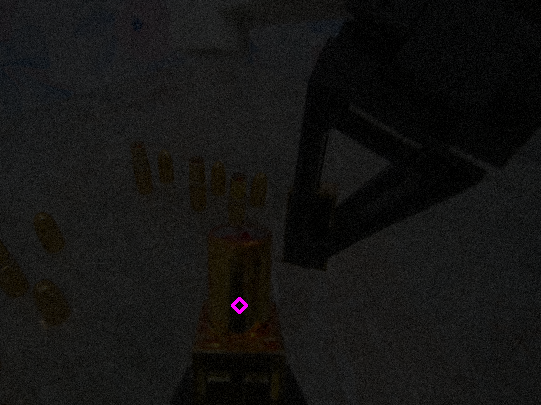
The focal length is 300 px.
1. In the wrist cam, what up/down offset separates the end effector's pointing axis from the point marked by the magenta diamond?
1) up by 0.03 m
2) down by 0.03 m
1
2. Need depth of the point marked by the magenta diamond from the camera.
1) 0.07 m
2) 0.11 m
1
